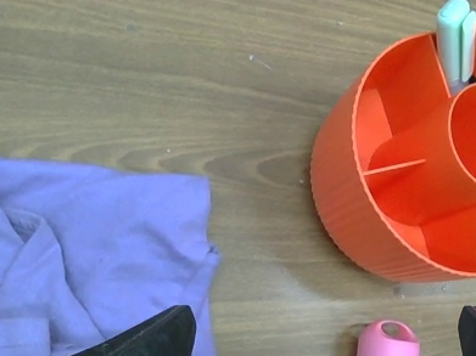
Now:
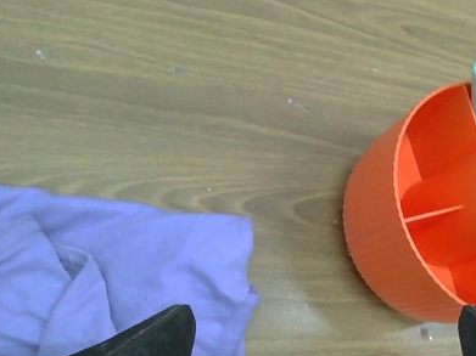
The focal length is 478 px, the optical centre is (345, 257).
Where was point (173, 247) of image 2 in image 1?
[127, 208]
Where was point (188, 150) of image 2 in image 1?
[144, 110]
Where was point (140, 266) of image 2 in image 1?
[95, 229]
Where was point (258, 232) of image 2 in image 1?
[220, 193]
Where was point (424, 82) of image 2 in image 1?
[394, 34]
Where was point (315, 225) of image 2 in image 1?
[281, 185]
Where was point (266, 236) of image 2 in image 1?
[229, 197]
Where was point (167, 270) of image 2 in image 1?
[122, 231]
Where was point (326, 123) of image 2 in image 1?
[290, 79]
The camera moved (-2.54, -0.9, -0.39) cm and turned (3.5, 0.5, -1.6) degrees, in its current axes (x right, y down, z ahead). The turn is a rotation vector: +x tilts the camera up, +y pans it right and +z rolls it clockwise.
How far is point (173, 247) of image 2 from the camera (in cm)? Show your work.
Same point in image 1: (127, 208)
Lens distortion: small
With the camera's turn undone = (127, 208) rotated by (-3.5, -0.5, 1.6) degrees = (124, 231)
Disparity in x = 124 - 173 = -49 px
Pixels from centre = 124 - 345 = -221 px
Depth = (focal length * move right - pixels from centre * move ahead) / disparity = (478 * (-2.54) - (-221) * (-0.39)) / (-49) = (-1214.12 - 86.19) / (-49) = -1300.31 / (-49) = 26.5 cm
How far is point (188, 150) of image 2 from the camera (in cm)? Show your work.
Same point in image 1: (144, 110)
Lens distortion: small
With the camera's turn undone = (144, 110) rotated by (-3.5, -0.5, 1.6) degrees = (146, 135)
Disparity in x = 146 - 188 = -42 px
Pixels from centre = 146 - 345 = -199 px
Depth = (focal length * move right - pixels from centre * move ahead) / disparity = (478 * (-2.54) - (-199) * (-0.39)) / (-42) = (-1214.12 - 77.61) / (-42) = -1291.73 / (-42) = 30.8 cm
